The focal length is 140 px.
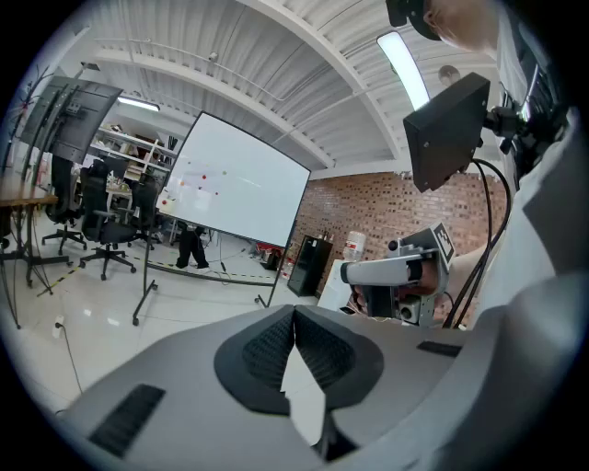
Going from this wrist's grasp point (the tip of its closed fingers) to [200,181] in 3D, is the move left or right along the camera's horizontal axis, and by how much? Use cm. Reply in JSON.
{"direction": "left", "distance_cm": 82.8}

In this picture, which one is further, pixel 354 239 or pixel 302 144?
pixel 302 144

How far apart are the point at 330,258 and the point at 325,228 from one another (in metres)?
0.699

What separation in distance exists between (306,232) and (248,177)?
2.419 m

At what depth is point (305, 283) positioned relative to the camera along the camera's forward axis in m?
2.578

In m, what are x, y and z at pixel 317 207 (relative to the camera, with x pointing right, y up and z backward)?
(0.585, 0.630, -3.371)

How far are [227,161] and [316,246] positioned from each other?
1.982 metres

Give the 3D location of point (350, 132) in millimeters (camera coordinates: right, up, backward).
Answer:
(1033, 1853, -2148)

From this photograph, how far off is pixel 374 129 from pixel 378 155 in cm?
66.5

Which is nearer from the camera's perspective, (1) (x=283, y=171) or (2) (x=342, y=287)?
(1) (x=283, y=171)

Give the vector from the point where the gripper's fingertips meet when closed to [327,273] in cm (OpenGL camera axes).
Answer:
(66.3, -77.9, -262.3)

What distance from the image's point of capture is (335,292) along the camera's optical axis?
2.016m

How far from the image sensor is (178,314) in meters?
1.080

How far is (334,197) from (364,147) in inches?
48.86

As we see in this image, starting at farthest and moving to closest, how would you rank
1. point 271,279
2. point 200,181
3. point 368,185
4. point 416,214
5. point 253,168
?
point 271,279, point 368,185, point 416,214, point 253,168, point 200,181

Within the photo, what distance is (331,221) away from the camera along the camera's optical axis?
296.6cm

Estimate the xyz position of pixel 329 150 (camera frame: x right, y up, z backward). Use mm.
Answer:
(837, 1940, -2935)

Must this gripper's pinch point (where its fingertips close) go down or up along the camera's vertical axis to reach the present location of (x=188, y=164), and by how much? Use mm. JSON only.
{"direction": "up", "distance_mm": 646}

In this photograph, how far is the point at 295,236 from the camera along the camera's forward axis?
377.3 cm

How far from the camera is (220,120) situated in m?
0.997

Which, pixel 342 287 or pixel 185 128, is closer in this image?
pixel 342 287

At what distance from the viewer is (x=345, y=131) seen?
2.142 meters

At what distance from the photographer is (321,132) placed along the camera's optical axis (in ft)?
7.885

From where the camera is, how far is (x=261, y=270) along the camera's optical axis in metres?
3.221

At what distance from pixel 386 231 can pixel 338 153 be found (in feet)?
6.933

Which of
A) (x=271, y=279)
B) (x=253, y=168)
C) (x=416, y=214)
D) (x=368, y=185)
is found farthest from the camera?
(x=271, y=279)

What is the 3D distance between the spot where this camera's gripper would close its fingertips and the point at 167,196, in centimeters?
131.4
